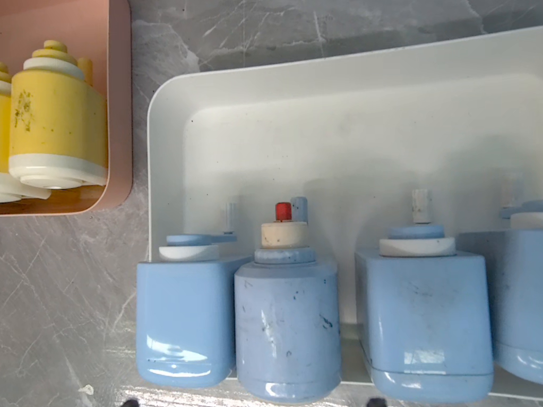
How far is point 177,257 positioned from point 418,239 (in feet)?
0.410

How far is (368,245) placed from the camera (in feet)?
0.814

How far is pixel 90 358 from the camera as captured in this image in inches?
11.10

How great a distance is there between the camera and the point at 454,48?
0.714 feet

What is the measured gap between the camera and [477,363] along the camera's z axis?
0.531 ft

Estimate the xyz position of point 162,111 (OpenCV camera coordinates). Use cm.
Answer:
(-7.8, -6.0, 25.1)

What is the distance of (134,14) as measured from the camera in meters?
0.300

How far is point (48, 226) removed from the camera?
0.298 metres

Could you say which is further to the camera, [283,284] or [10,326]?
[10,326]

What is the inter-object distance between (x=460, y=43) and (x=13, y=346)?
0.397 m

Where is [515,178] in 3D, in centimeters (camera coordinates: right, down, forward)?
(15.5, -1.5, 23.7)

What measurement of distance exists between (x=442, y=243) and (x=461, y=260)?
0.42 inches

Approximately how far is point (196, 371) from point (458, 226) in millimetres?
184

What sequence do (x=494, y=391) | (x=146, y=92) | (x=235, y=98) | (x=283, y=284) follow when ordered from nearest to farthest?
(x=283, y=284), (x=494, y=391), (x=235, y=98), (x=146, y=92)

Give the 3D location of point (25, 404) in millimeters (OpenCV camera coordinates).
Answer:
(-210, 160, 289)

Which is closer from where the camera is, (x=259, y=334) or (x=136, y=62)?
(x=259, y=334)

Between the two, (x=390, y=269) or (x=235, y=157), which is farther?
(x=235, y=157)

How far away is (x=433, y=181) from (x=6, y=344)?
367 millimetres

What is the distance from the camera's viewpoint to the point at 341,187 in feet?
0.836

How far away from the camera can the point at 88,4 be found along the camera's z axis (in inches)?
12.05

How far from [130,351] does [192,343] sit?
12.4 centimetres

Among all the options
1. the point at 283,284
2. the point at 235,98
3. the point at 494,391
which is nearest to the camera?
the point at 283,284

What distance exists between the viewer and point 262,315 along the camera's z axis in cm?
17.0
